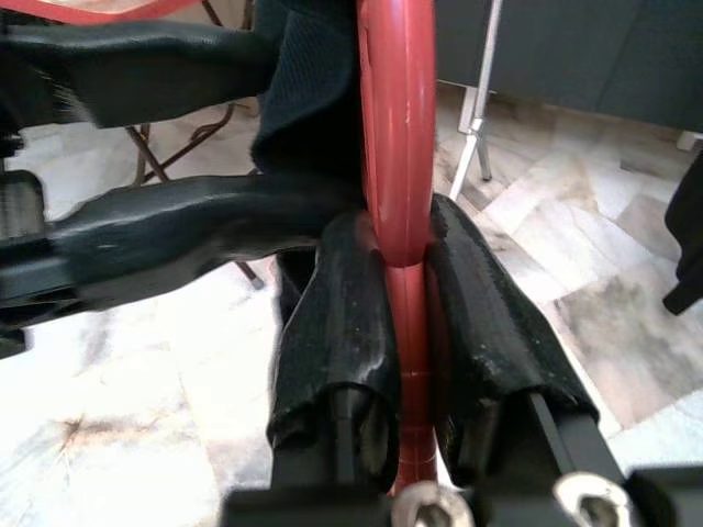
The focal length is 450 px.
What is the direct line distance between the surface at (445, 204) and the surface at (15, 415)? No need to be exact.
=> 114 cm
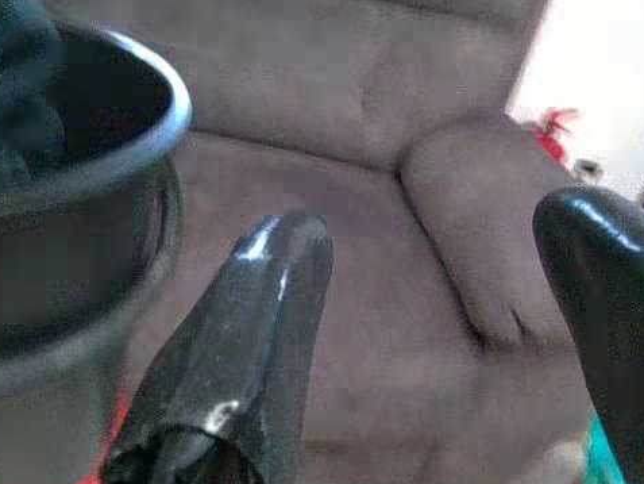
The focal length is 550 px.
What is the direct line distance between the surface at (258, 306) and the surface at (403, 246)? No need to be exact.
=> 81 cm
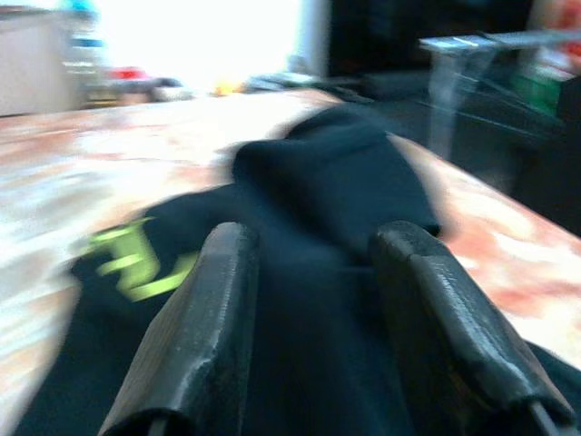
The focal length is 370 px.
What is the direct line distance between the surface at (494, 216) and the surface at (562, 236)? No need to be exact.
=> 6 cm
